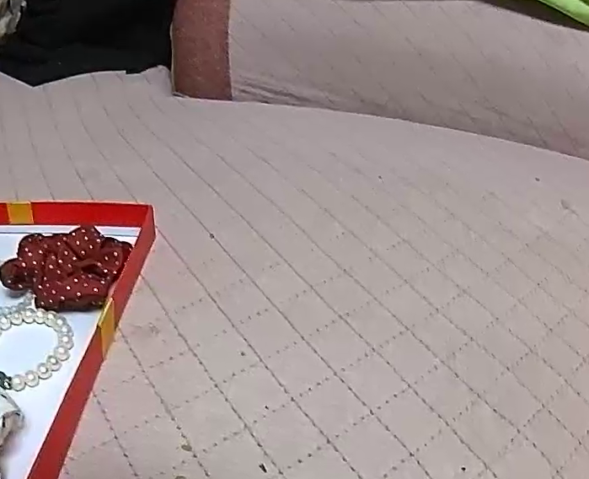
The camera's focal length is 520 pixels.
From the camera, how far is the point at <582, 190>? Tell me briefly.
It's 540 mm away.
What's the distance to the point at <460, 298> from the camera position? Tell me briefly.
It's 376 mm away.
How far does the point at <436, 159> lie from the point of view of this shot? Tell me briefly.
554 mm or so.
